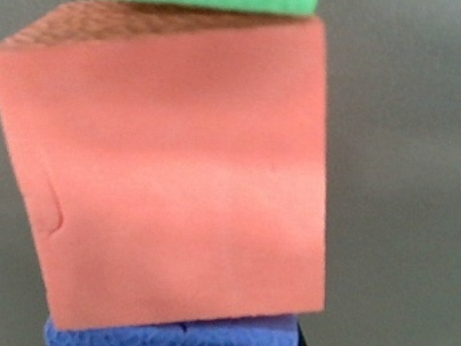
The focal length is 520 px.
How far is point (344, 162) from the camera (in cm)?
16.0
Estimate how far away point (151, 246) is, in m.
0.103
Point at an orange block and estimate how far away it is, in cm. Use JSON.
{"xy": [163, 127], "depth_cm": 9.3}
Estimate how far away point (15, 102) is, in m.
0.090
